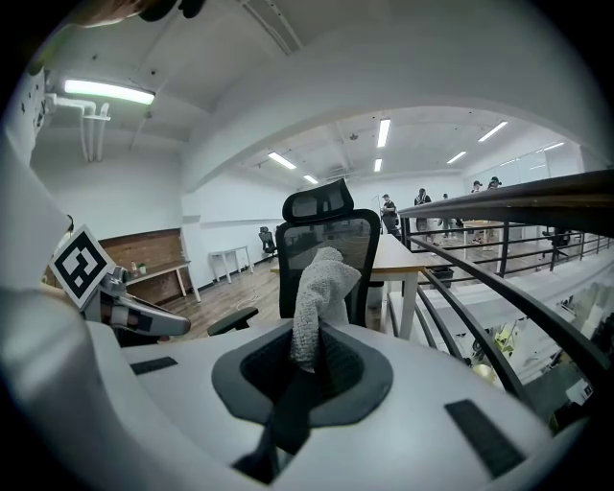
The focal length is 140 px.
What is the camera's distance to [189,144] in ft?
6.465

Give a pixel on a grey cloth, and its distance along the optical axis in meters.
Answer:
(321, 289), 0.108 meters

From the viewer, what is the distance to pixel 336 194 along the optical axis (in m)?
0.570

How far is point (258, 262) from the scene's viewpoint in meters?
4.446

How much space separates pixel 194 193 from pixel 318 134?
3236mm

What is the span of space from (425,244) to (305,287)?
37.01 inches

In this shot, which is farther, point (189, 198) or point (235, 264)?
point (235, 264)

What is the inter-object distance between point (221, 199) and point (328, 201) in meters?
3.602

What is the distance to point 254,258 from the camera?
4.305m

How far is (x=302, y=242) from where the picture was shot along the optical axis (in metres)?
0.681

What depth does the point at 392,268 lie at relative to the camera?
0.575 m

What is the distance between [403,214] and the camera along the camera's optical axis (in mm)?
1112

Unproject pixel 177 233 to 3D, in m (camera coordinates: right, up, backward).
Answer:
(-2.711, 0.279, -2.376)

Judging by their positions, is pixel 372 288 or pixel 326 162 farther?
pixel 326 162

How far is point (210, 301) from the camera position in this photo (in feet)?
6.812

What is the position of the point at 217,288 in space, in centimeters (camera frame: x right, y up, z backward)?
(-193.5, -86.6, -268.4)

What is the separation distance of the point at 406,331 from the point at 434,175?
600.9 centimetres

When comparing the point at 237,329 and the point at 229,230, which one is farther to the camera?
the point at 229,230
